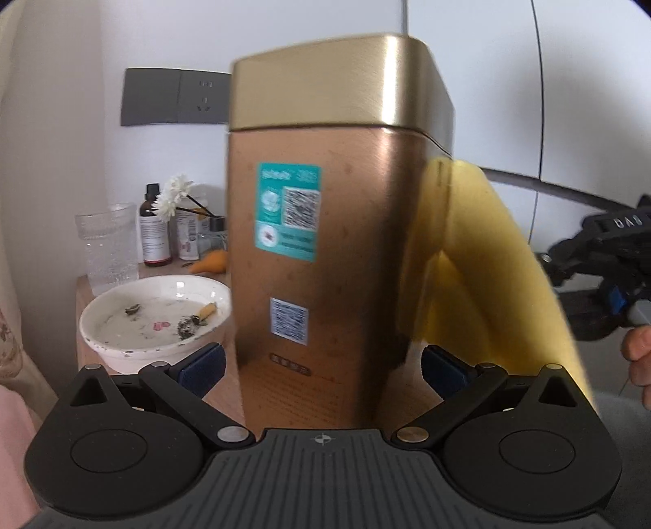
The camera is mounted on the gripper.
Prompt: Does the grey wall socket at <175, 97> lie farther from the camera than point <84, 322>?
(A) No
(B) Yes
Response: (B)

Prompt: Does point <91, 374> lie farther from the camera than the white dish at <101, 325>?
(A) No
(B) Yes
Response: (A)

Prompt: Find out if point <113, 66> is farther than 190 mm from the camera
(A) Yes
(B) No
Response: (A)

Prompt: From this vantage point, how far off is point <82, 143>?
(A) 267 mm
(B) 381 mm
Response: (A)

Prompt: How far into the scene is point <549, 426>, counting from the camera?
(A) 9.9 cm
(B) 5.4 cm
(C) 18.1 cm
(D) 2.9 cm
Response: (B)

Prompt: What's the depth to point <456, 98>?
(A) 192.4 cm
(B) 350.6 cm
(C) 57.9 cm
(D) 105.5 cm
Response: (C)

